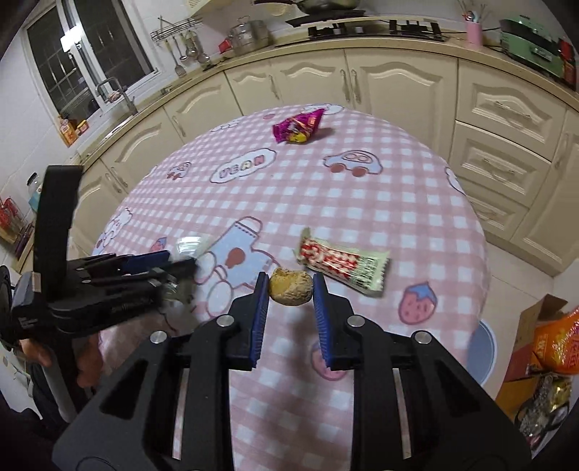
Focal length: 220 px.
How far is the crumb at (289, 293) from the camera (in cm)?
12.2
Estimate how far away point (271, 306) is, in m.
0.154
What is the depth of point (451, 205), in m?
0.160
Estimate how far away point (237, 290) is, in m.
0.171
